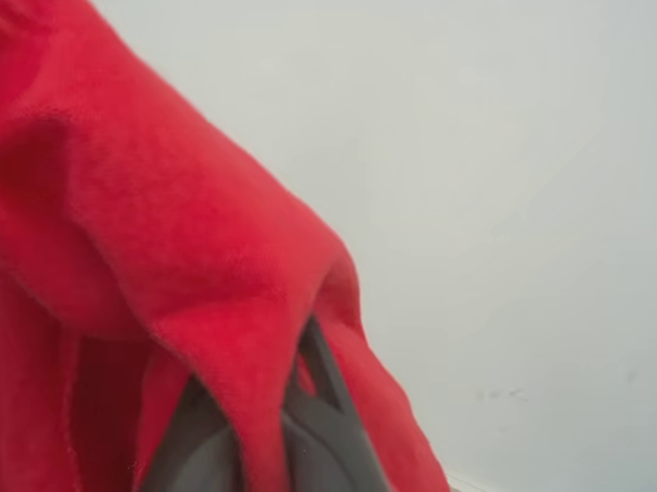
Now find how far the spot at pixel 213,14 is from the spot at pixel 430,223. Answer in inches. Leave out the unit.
12.7

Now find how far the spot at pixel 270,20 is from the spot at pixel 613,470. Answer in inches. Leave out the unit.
22.3

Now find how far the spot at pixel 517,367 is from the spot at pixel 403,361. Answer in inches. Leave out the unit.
4.8

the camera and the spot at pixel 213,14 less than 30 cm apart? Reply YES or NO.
NO

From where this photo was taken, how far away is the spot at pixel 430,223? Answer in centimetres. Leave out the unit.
61.5

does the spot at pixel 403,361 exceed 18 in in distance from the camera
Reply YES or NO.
YES

